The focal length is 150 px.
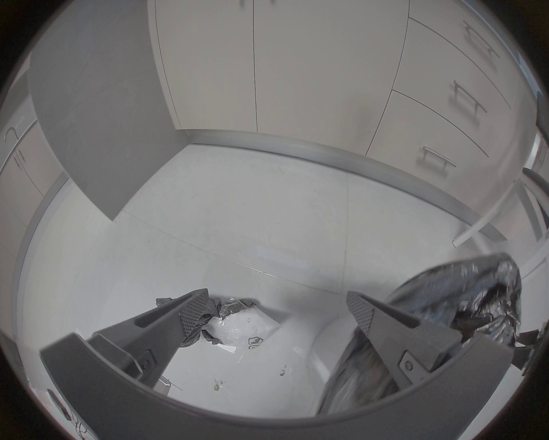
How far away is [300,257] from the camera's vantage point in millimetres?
340

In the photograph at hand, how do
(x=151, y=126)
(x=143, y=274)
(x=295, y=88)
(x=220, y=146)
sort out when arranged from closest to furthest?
(x=143, y=274)
(x=295, y=88)
(x=151, y=126)
(x=220, y=146)

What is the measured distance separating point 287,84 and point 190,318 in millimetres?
509

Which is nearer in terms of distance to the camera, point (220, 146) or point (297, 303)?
point (297, 303)

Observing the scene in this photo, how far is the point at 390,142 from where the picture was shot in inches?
13.55

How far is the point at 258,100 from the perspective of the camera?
0.378 m

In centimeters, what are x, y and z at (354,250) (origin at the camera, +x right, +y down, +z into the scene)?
(20.8, 7.9, 35.1)

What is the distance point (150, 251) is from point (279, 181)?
0.449 metres

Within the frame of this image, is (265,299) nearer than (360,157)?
Yes

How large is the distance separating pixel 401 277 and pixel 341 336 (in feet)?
0.759

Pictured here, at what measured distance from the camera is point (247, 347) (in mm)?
197

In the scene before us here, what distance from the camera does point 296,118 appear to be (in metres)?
0.395

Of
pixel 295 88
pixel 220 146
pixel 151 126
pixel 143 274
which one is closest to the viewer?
pixel 143 274

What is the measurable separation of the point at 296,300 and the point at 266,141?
1.828 feet

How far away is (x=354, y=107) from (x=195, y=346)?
2.255 feet

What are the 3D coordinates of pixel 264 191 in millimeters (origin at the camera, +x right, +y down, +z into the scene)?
(-33, -91, 459)

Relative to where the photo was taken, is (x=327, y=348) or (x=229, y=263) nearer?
(x=327, y=348)

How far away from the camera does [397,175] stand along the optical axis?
46.0 cm

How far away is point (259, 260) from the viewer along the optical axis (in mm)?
333

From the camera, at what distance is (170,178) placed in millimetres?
499

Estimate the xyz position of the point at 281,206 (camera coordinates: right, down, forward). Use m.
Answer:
(0.019, -0.040, 0.426)

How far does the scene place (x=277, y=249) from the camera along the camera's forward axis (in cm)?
35.1

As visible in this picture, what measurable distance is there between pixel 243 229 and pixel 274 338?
0.861 feet
